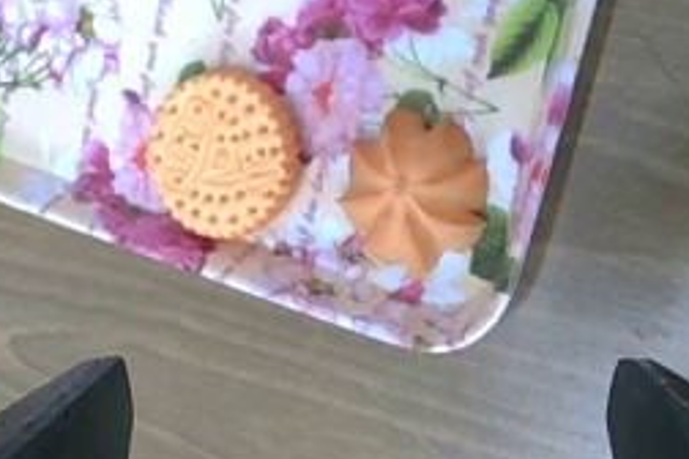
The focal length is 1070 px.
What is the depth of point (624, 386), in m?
0.143
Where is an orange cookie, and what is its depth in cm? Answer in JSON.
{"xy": [225, 146], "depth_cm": 30.3}
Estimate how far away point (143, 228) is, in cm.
32.3
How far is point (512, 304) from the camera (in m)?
0.290
